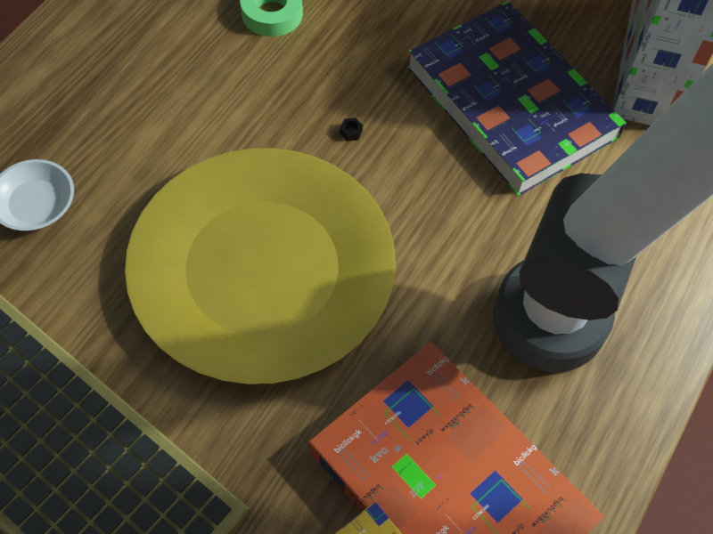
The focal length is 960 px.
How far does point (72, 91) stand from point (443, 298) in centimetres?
41.4

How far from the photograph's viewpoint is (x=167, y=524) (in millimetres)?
714

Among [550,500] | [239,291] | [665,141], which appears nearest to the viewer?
[665,141]

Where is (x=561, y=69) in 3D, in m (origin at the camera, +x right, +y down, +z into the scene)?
(0.199, -0.191, 0.925)

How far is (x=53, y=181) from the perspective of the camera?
0.87 metres

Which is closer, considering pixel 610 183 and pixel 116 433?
pixel 610 183

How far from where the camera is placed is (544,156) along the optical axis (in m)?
0.88

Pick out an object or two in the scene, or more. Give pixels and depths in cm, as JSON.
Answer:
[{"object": "bowl", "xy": [34, 194], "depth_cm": 86.4}, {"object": "plate", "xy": [260, 265], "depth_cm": 83.6}, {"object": "book", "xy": [446, 459], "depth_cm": 73.5}]

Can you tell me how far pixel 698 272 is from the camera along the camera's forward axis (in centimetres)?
85.1

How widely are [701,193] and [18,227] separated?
567 millimetres

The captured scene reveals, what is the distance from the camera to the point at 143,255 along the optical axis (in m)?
0.82

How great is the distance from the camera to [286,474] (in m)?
0.75

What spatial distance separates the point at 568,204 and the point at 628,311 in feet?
0.59

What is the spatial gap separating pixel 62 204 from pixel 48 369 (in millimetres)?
164

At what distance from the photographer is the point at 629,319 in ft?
2.71

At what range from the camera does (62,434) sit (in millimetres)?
745

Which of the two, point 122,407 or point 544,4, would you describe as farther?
point 544,4

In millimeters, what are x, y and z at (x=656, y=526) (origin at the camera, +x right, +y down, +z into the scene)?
(475, 412, 1513)
